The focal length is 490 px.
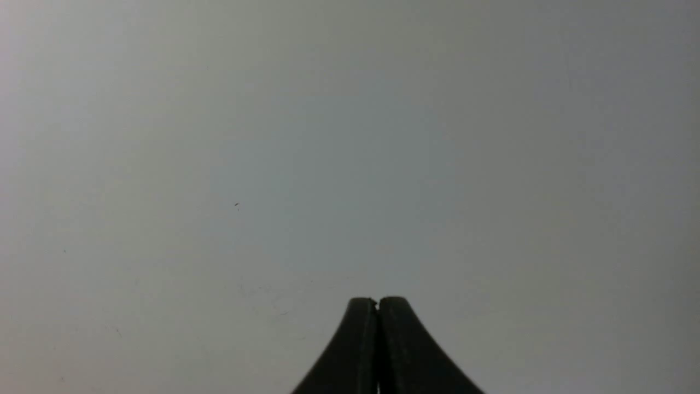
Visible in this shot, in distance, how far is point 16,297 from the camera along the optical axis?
733 millimetres

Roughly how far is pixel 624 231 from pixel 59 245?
76.8 centimetres

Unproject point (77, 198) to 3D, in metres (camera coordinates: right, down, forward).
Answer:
(-0.400, -0.011, 0.706)

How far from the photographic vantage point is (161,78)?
673 mm

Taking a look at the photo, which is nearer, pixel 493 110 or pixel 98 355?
pixel 493 110

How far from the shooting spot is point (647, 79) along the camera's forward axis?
1.974ft

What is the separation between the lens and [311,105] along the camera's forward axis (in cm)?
64.9

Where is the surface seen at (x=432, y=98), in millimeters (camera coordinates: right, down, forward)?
(92, -137, 631)

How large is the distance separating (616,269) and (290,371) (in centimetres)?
45.1

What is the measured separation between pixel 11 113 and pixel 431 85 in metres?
0.591

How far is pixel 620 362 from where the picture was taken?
64.5 cm

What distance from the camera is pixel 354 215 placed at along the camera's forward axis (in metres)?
0.656

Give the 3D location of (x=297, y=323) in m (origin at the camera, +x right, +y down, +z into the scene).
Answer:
(-0.086, 0.162, 0.683)

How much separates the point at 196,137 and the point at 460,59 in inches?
14.31

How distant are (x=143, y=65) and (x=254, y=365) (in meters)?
0.440

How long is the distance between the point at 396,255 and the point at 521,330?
0.189 metres

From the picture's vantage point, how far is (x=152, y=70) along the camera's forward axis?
2.211 ft

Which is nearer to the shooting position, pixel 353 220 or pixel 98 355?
pixel 353 220

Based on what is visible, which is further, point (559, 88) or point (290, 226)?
point (290, 226)

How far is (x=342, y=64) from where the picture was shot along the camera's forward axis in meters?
0.640

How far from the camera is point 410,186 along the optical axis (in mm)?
643
